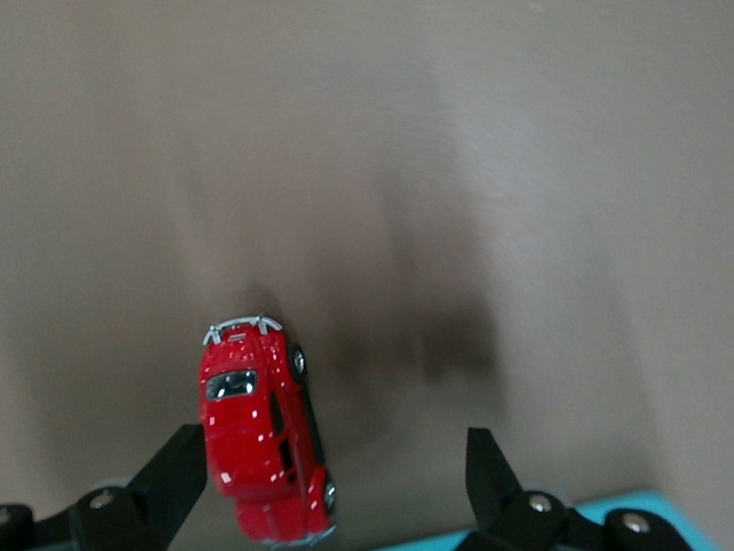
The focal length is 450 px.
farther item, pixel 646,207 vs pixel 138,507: Pixel 646,207.
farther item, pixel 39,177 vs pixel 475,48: Pixel 39,177.
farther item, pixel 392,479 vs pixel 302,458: Pixel 392,479.
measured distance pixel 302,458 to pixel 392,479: 5.7 cm.
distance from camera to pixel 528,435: 20.6 cm.
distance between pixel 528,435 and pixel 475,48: 17.3 cm.
